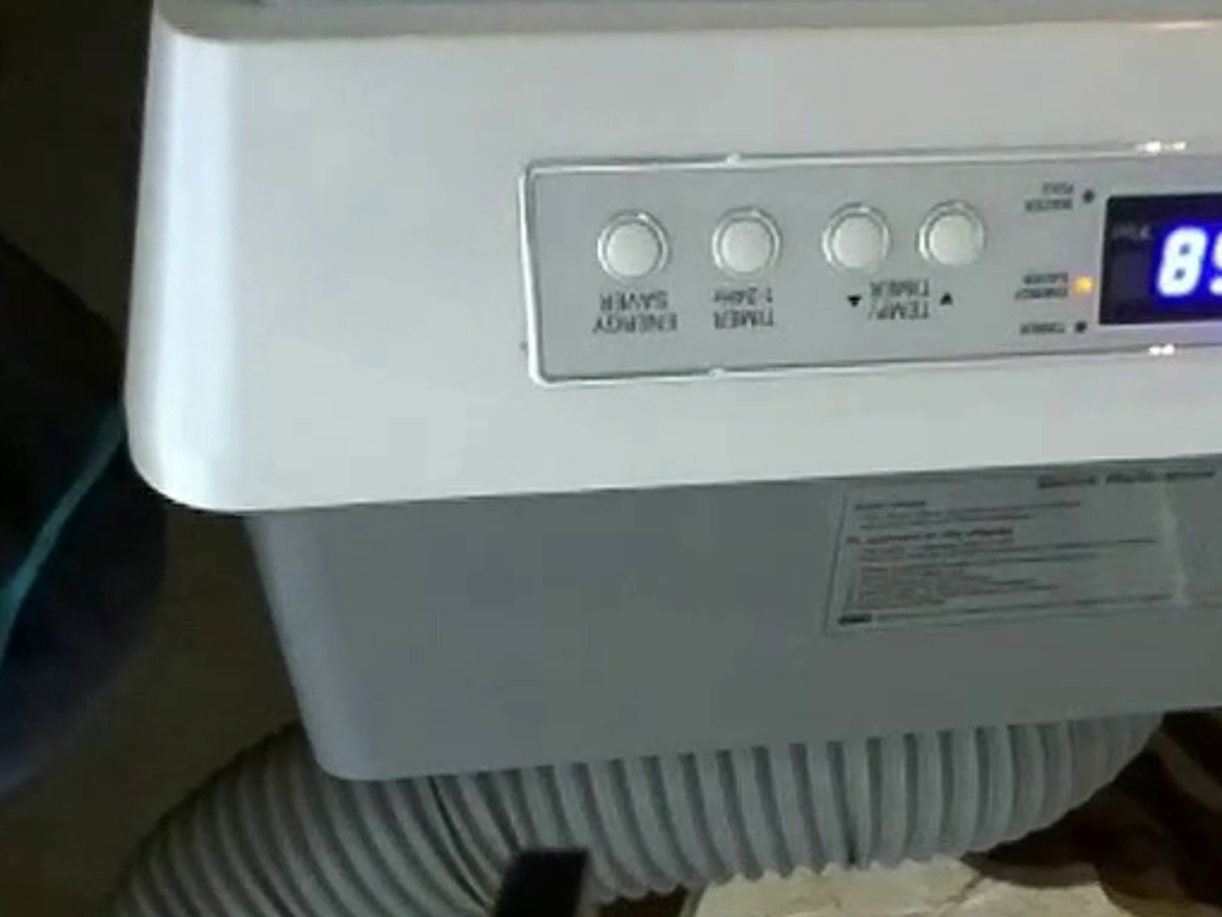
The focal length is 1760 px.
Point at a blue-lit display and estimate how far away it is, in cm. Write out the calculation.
Location: (1187, 238)
Opposite edges: (1181, 196), (1183, 323)
Size in the image = √((1183 − 1181)² + (323 − 196)²) = 127 px
Actual size ≈ 3.0 cm
Depth = focal length × actual size / size in the image = 1760 × 3.0 / 127 = 41.6 cm
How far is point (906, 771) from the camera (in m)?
0.716
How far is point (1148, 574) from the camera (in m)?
0.499
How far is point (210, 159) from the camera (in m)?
0.374
